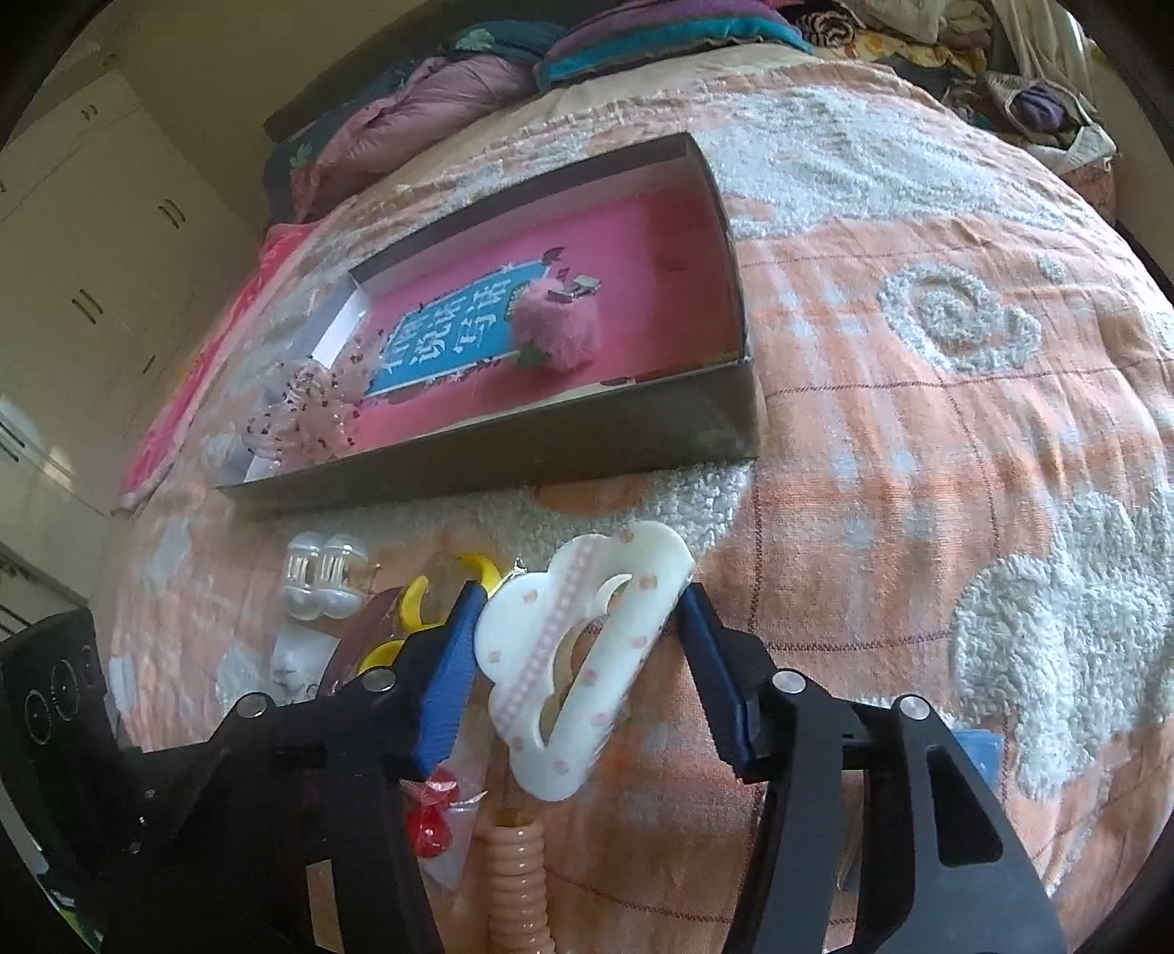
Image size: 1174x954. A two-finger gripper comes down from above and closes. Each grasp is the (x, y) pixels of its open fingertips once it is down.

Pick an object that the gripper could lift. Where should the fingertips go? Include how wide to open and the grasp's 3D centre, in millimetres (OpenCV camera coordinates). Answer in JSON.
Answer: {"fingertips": [[506, 385], [627, 316]], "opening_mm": 58, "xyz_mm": [-7, -54, 179]}

